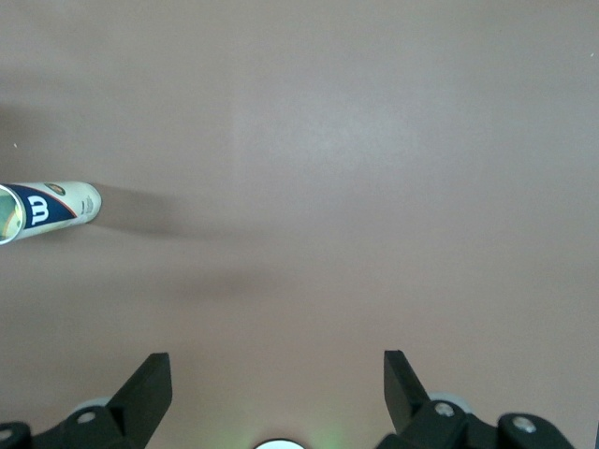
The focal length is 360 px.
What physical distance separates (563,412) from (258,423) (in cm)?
63.2

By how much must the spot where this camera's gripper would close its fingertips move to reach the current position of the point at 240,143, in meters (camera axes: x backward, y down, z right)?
(-0.473, -0.205, -0.098)

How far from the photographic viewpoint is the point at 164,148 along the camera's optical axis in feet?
2.07

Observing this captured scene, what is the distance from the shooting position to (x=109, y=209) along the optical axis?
642mm

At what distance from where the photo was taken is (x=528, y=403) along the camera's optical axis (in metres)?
0.74

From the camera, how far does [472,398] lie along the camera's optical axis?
0.73 metres

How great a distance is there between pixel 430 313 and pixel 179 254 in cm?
49.1

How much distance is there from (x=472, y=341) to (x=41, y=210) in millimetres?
764

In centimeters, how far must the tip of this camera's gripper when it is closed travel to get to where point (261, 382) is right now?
59.7

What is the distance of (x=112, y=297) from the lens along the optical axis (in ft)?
2.18

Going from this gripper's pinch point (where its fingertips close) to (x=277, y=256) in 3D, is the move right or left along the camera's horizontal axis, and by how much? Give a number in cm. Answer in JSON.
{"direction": "left", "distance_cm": 3.4}

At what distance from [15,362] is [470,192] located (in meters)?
0.91

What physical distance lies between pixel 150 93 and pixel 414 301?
2.003 ft

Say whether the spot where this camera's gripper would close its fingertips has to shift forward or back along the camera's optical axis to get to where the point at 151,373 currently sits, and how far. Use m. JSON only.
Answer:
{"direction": "back", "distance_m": 0.031}

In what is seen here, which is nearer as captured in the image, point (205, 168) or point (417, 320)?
point (205, 168)

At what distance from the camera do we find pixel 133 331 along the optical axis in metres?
0.68

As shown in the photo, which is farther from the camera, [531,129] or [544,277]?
[544,277]

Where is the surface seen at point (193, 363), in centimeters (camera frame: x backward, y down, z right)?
(-69.2, 26.4, -20.8)

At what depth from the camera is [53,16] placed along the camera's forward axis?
0.59 meters

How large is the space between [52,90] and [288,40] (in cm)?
40.9

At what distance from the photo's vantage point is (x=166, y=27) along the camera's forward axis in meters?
0.60

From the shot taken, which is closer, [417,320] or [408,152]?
[408,152]

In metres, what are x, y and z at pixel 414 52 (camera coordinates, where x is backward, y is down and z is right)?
(-0.629, -0.303, 0.197)

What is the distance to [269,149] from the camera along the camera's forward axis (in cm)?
64.1

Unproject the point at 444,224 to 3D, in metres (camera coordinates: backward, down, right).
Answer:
(-0.677, -0.004, 0.267)
